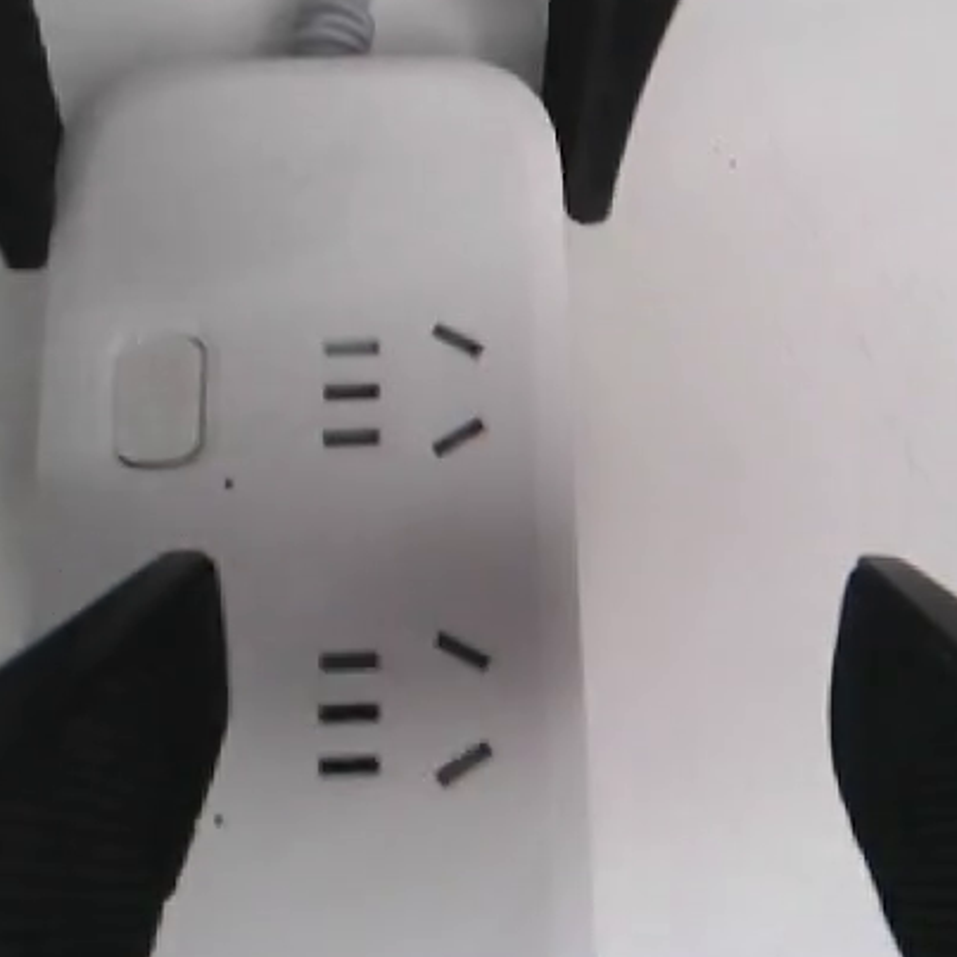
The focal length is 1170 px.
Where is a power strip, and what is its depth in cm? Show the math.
Position in the image: (305, 359)
Opposite edges: (44, 542), (573, 519)
Size in pixels = sqrt((573 - 44)^2 + (542 - 519)^2) = 529 px
True size: about 6.9 cm
Distance from the camera = focal length * true size / size in pixels = 1170 * 6.9 / 529 = 15.3 cm
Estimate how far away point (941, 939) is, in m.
0.097
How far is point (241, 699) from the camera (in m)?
0.148
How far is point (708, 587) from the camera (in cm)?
17.9
